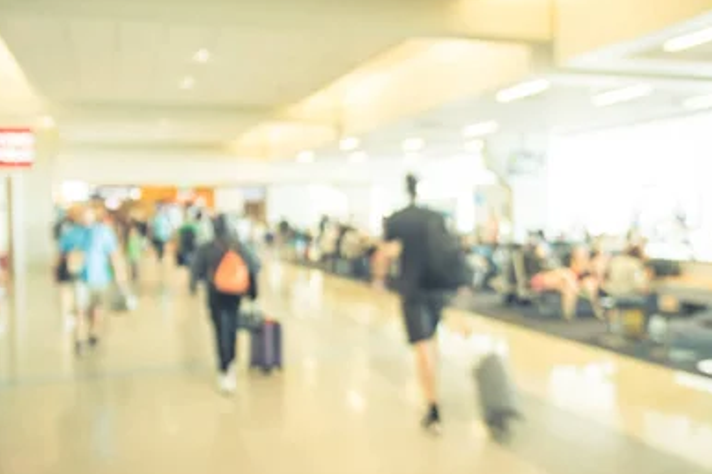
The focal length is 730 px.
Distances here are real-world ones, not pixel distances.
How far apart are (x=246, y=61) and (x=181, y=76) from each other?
2071 millimetres

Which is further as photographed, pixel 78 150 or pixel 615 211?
pixel 78 150

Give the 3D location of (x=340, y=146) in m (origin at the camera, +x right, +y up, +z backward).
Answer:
(-0.48, 2.74, -22.04)

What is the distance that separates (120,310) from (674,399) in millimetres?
8302

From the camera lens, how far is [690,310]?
8697 mm

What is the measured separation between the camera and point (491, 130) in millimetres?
18397

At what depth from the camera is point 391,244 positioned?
18.5 ft

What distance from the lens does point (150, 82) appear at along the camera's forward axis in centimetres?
1446

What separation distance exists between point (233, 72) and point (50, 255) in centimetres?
1262

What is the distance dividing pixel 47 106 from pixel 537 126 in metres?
12.0

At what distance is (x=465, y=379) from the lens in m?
7.35

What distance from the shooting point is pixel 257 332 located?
773cm

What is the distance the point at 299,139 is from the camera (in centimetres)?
2447

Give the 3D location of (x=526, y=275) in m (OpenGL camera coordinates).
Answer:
(2.84, -0.64, -12.23)

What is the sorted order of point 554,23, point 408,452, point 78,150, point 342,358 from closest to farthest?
point 408,452 → point 342,358 → point 554,23 → point 78,150

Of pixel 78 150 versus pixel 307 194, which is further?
pixel 307 194

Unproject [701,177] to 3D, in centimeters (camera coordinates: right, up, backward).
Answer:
(947, 162, -2012)

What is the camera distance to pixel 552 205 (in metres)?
25.5

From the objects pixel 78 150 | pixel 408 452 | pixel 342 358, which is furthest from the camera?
pixel 78 150

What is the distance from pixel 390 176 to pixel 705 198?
16972 millimetres

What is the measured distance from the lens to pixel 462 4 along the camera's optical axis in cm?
930

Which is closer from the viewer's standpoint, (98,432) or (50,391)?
(98,432)

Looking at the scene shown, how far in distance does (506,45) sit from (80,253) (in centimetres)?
692
